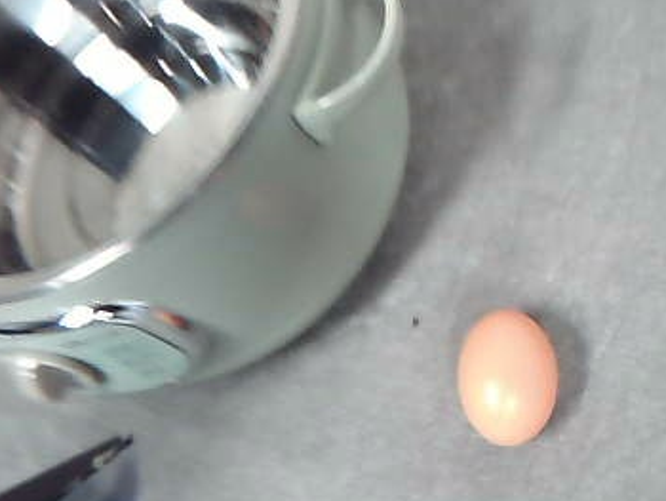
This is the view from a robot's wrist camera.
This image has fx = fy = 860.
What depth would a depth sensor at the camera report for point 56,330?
35.1 cm
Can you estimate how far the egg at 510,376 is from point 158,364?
14.9 cm
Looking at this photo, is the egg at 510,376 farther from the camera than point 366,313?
nope
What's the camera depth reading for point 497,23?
45.7 cm
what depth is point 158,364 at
37.6 cm
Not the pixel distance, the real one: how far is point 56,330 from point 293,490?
13.1 cm
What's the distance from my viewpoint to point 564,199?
40.2 cm
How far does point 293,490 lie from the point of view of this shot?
40.4 cm
